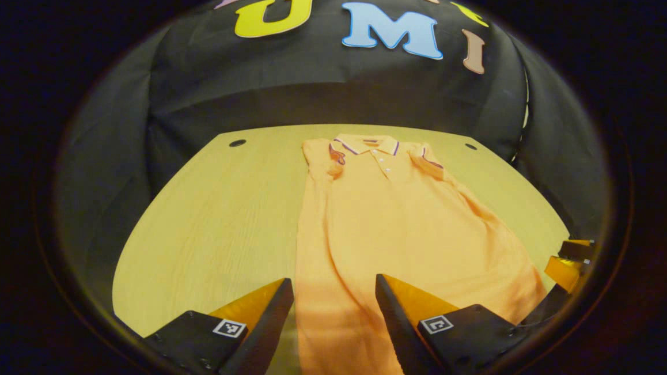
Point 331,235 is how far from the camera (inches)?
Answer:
9.2 in
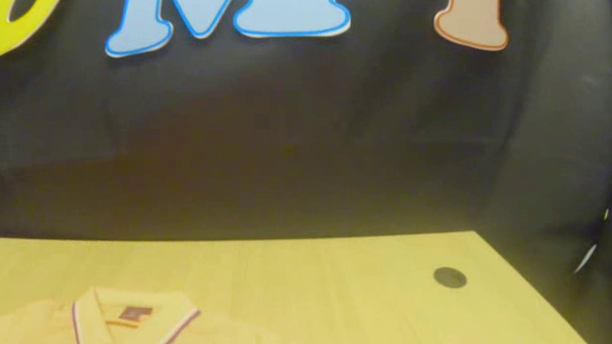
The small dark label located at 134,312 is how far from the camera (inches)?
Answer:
12.0 in
